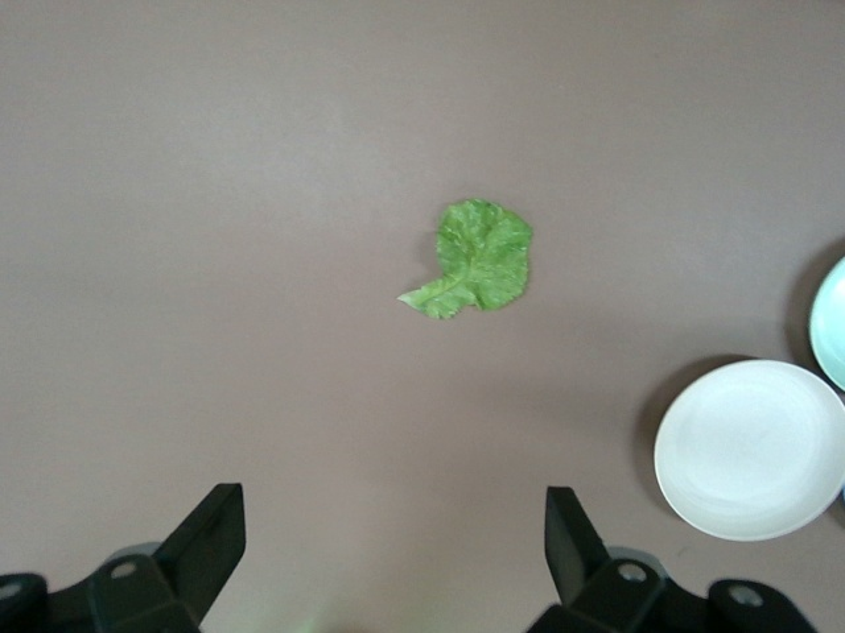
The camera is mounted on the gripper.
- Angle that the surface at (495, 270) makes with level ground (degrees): 2
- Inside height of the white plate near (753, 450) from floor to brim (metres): 0.018
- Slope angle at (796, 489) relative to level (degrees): 28
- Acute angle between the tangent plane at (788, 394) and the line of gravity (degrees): 77
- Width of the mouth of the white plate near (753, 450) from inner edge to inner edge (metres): 0.215
